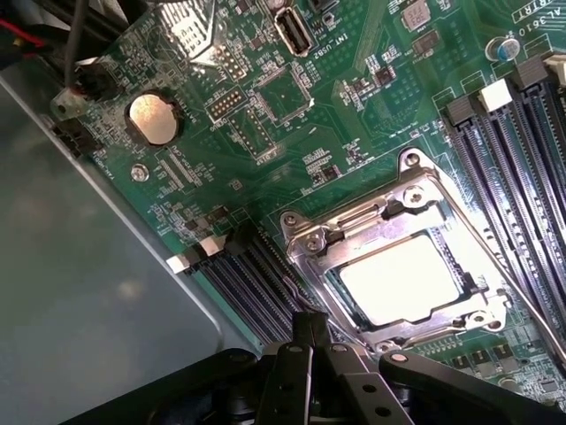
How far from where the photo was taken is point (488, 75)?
117mm

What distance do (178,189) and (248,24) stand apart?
0.075 metres

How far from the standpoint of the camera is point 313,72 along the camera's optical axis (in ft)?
0.411

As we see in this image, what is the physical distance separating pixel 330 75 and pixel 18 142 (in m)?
0.123

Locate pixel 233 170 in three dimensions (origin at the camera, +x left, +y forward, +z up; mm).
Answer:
(21, 149, 20)

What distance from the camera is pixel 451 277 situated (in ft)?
0.489

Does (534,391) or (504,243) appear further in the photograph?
(534,391)

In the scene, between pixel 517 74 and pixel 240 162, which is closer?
pixel 517 74

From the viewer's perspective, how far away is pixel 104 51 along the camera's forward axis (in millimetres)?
133

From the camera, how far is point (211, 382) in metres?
0.087

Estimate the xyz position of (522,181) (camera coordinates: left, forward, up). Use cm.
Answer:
(-9.0, 12.9, 1.3)

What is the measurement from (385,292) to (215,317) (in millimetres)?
89

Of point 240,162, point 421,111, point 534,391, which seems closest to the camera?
point 421,111

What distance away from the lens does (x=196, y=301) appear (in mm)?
179

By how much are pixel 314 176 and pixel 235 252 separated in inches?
1.78

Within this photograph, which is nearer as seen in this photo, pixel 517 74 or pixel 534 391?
pixel 517 74

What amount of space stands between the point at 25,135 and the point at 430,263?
0.173 meters

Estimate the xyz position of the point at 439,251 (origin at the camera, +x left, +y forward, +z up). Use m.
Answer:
(-0.065, 0.144, -0.015)

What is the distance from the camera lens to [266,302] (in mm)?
178

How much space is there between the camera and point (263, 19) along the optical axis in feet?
0.392

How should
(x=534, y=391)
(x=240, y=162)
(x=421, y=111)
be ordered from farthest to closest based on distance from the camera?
(x=534, y=391), (x=240, y=162), (x=421, y=111)

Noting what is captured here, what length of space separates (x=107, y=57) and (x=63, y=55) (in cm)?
1.5

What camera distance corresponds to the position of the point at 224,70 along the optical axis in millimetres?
130
